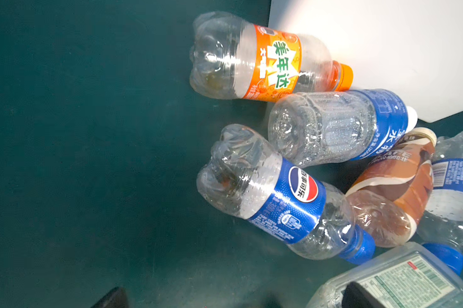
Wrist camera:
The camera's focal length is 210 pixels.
Query: Imagine a barrier running down the left edge of the frame. Which would be nearer to it sideways, the blue-capped bottle at <250, 183> or the brown bottle at <387, 195>?
Result: the blue-capped bottle
Query: Would a gripper moving from the blue-capped bottle at <250, 183> to the brown bottle at <387, 195> need to go leftward in the frame?
Result: no
